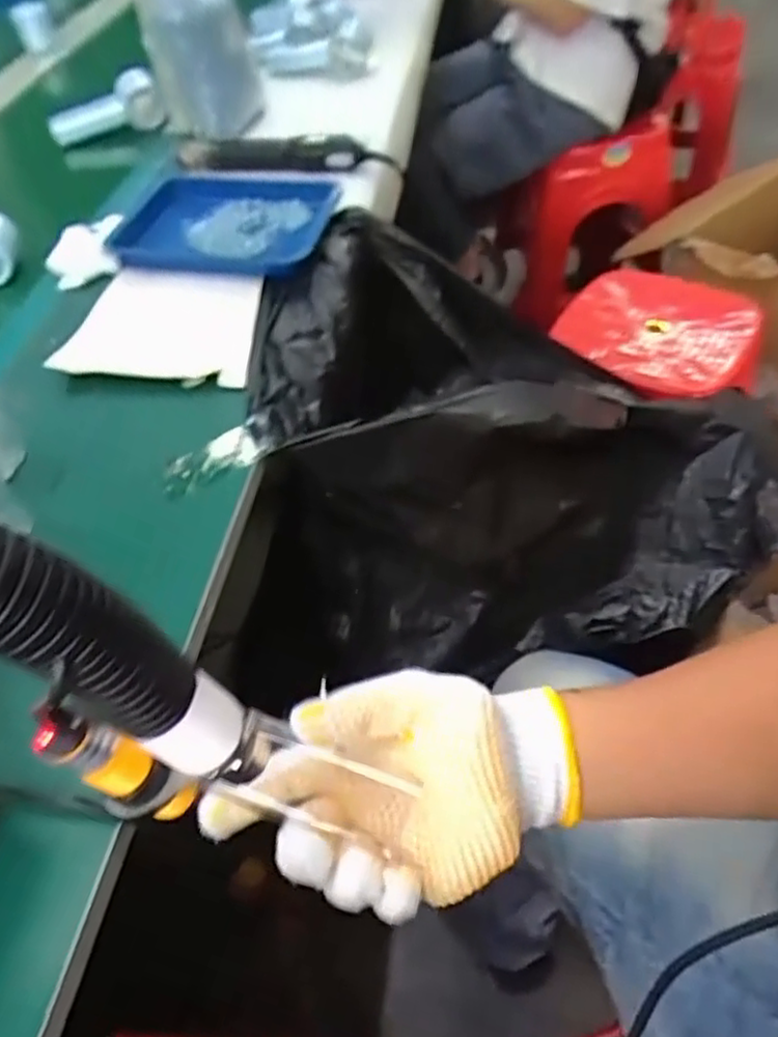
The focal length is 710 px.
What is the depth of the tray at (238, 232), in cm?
74.6
